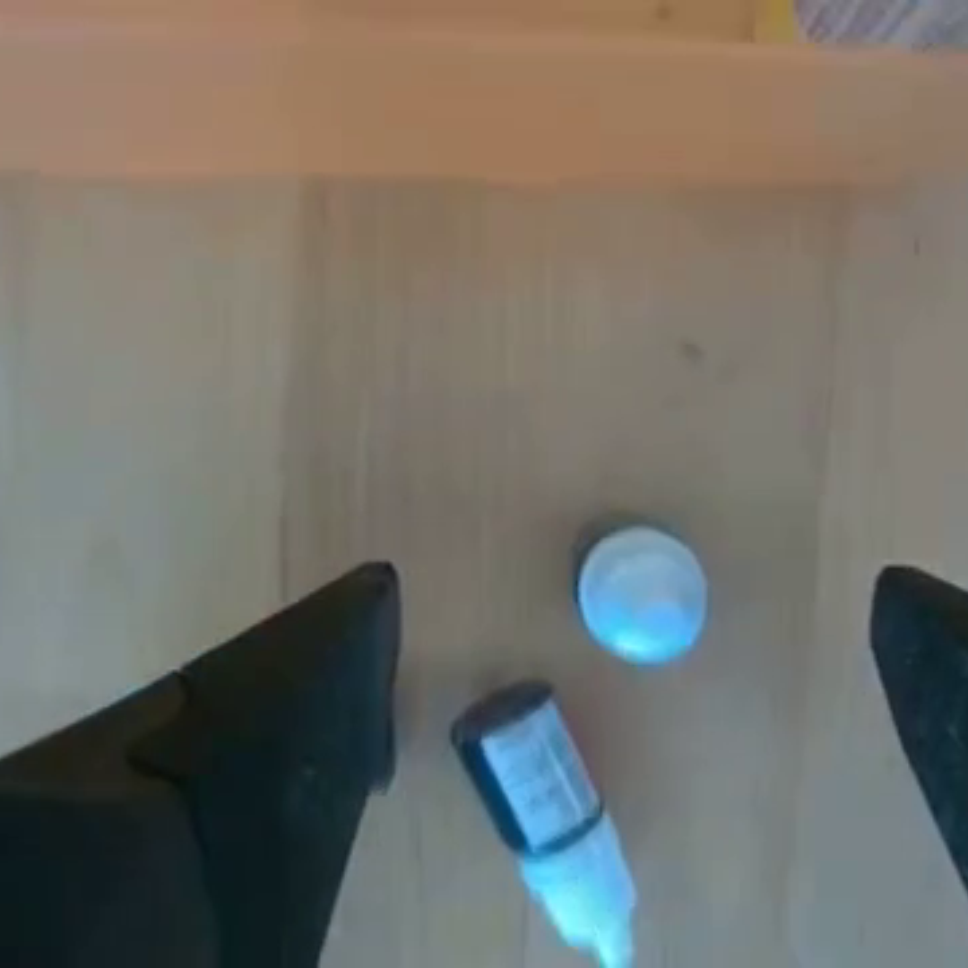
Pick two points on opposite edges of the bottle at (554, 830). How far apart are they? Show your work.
Real size ~ 1.5 cm
Edges: (515, 849), (603, 809)
Size in the image = sqrt((603 - 515)**2 + (849 - 809)**2) = 97 px
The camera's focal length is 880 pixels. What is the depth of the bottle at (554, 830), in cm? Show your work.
Depth = focal length * real size / size in the image = 880 * 1.5 / 97 = 13.6 cm
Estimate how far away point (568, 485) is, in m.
0.152
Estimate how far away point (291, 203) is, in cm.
14.8
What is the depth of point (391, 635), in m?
0.105
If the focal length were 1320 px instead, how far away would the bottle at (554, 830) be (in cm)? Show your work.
Depth = focal length * real size / size in the image = 1320 * 1.5 / 97 = 20.4 cm
